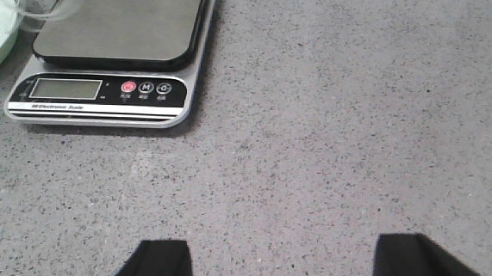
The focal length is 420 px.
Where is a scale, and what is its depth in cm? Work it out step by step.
Pixel: (115, 64)
Opposite edges: (34, 42), (204, 48)
Size in pixels = √((204 - 34)² + (48 - 42)²) = 170 px
Actual size ≈ 14.1 cm
Depth = focal length · actual size / size in pixels = 420 · 14.1 / 170 = 34.8 cm
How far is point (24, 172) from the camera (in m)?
0.326
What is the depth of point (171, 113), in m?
0.332
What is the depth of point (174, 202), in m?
0.309
